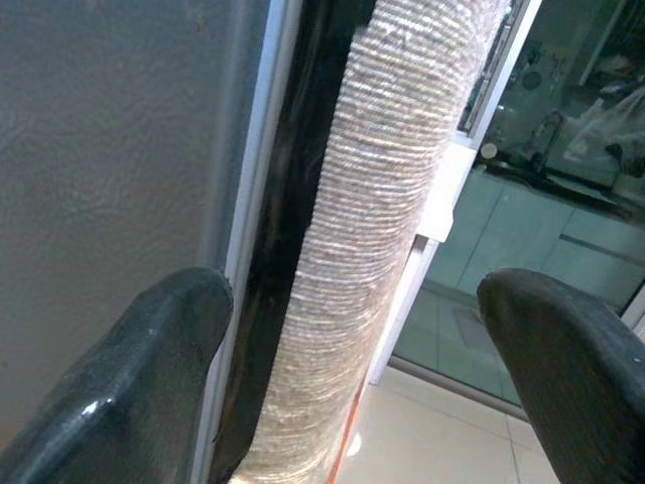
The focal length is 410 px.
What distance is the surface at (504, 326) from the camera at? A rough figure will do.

0.09 m.

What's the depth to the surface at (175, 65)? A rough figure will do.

0.09 m.

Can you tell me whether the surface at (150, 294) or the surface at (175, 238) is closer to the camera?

The surface at (150, 294).

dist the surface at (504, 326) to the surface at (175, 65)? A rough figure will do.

0.09 m.

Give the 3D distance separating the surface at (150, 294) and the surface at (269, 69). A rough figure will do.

0.05 m.

